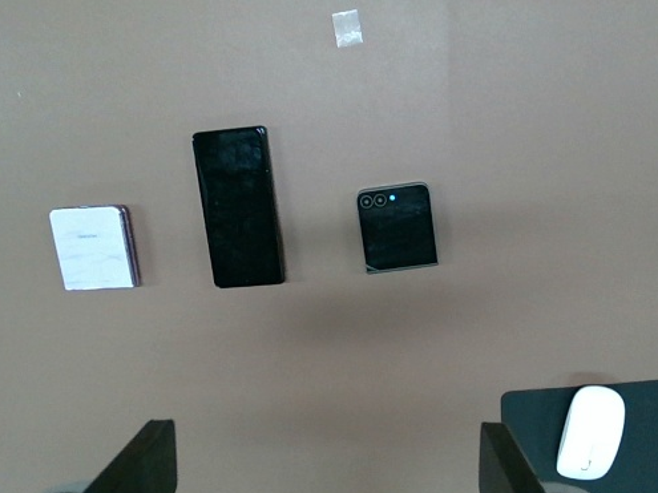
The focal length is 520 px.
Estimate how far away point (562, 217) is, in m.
0.504
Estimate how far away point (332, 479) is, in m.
0.579
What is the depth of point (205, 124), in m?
0.496
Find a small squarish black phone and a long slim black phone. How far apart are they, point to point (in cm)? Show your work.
Small squarish black phone: pixel (394, 213), depth ≈ 50.0 cm
Long slim black phone: pixel (231, 157), depth ≈ 49.6 cm
Offset in the image plane ≈ 16.5 cm
Depth offset = 50.0 − 49.6 = 0.4 cm
Straight-line distance = √(offset in the image plane² + depth offset²) = √(16.5² + 0.4²) = 16.5 cm
